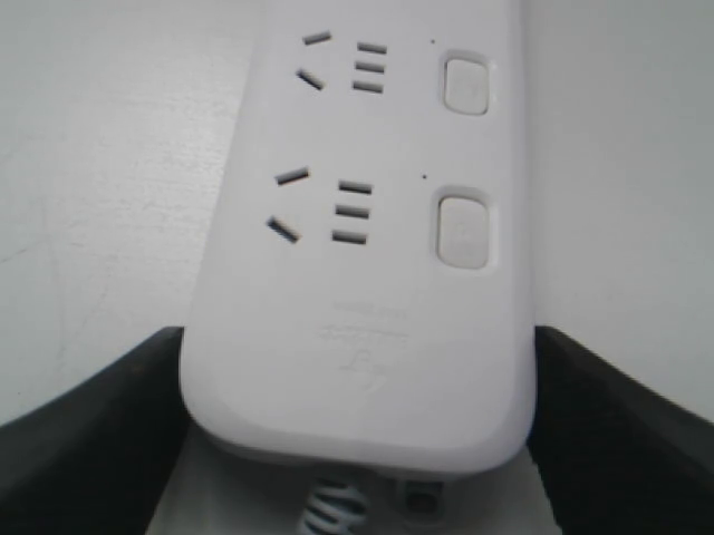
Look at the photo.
Give me the depth of the power strip near (x=357, y=280). -> 0.109 m
Estimate how far from the lens the surface at (x=565, y=365) is. -> 0.101 m
Need depth of the surface at (x=192, y=239) from the camera. -> 0.146 m
